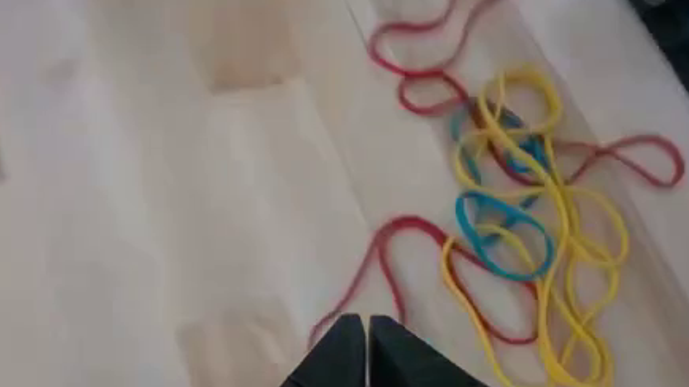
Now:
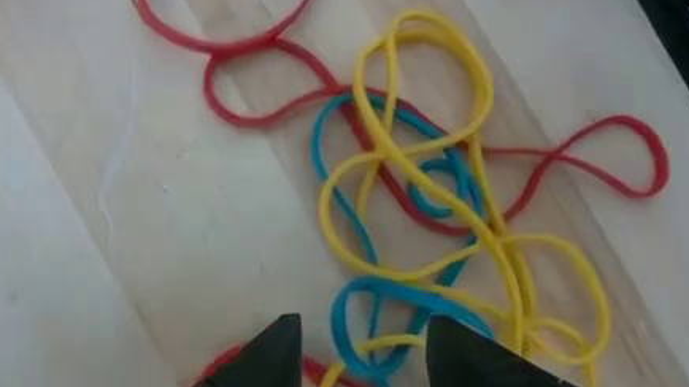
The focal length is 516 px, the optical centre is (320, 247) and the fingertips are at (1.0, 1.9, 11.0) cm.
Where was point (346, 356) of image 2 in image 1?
[461, 228]
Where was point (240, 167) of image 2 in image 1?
[413, 132]
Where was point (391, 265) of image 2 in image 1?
[489, 187]
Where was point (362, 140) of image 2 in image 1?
[479, 125]
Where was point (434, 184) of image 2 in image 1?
[520, 152]
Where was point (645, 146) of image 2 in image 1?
[669, 156]
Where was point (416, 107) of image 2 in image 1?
[514, 112]
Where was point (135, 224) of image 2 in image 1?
[359, 155]
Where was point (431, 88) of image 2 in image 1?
[523, 104]
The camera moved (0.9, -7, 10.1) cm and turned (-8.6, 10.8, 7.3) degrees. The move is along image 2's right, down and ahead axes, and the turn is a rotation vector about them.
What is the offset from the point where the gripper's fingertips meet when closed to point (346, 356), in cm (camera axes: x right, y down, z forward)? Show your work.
In image 1: (461, 228)
Lens distortion: small
Corrected for the turn = (461, 228) rotated by (8.6, -10.8, -7.3) degrees = (354, 140)
Disparity in y = 140 - 356 = -216 px
Pixels from centre = 140 - 247 = -107 px
Depth = (focal length * move down - pixels from centre * move ahead) / disparity = (516 * (-7) - (-107) * 10.1) / (-216) = (-3612 - (-1080.7)) / (-216) = -2531.3 / (-216) = 11.7 cm
Right of the camera = (x - centre x) * depth / focal length = (346 - 320) * 11.7 / 516 = 0.6 cm
Down from the camera = (y - centre y) * depth / focal length = (356 - 247) * 11.7 / 516 = 2.5 cm
Offset = (right, down, depth) - fingertips = (0.6, 2.5, 11.7) - (1.0, 1.9, 11.0) = (-0.4, 0.6, 0.7) cm
Between the fingers? maybe
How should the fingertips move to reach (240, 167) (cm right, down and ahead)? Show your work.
In image 1: (413, 132)
Lens distortion: small
Corrected for the turn = (413, 132) rotated by (8.6, -10.8, -7.3) degrees = (296, 44)
Disparity in y = 44 - 167 = -123 px
Pixels from centre = 44 - 247 = -203 px
Depth = (focal length * move down - pixels from centre * move ahead) / disparity = (516 * (-7) - (-203) * 10.1) / (-123) = (-3612 - (-2050.3)) / (-123) = -1561.7 / (-123) = 12.7 cm
Right of the camera = (x - centre x) * depth / focal length = (240 - 320) * 12.7 / 516 = -2.0 cm
Down from the camera = (y - centre y) * depth / focal length = (167 - 247) * 12.7 / 516 = -2.0 cm
Offset = (right, down, depth) - fingertips = (-2.0, -2.0, 12.7) - (1.0, 1.9, 11.0) = (-3.0, -3.9, 1.7) cm
Between the fingers? no
